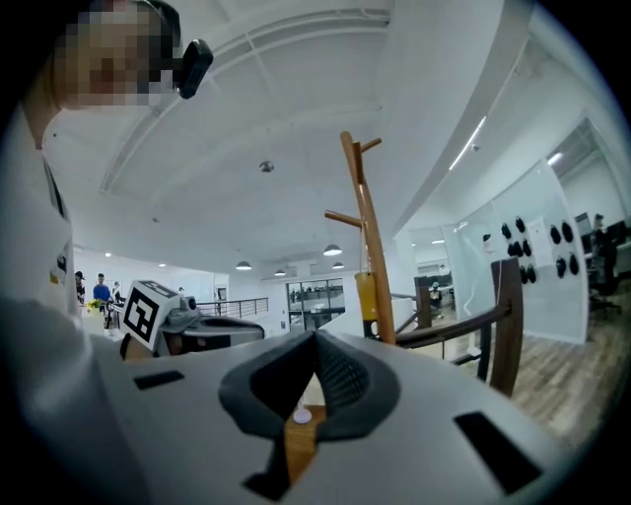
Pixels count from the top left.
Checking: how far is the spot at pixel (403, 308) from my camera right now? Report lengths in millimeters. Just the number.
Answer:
1976
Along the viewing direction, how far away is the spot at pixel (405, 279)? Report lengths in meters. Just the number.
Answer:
2.850
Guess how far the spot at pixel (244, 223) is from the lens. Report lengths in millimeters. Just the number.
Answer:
4293
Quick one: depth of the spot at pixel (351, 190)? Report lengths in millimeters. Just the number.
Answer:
3489
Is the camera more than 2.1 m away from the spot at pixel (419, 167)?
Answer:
no
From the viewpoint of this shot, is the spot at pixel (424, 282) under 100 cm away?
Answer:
no
